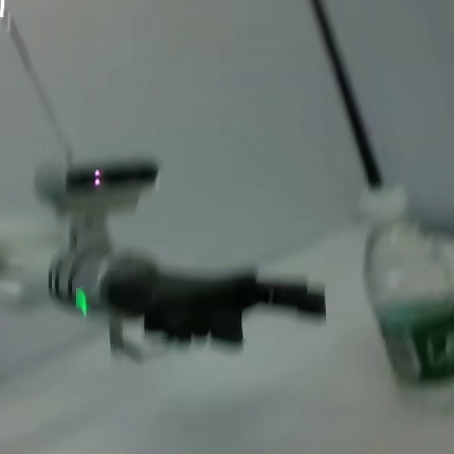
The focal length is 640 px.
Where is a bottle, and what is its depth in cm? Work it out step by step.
Position in the image: (413, 295)
Edges: (380, 189), (448, 411)
Span in pixels = sqrt((448 - 380)^2 + (411 - 189)^2) = 232 px
Physical span: about 17.1 cm
Depth = focal length * physical span / span in pixels = 640 * 17.1 / 232 = 47.2 cm
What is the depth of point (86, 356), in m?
0.849
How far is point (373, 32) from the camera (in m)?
0.817
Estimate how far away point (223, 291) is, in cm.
46.0
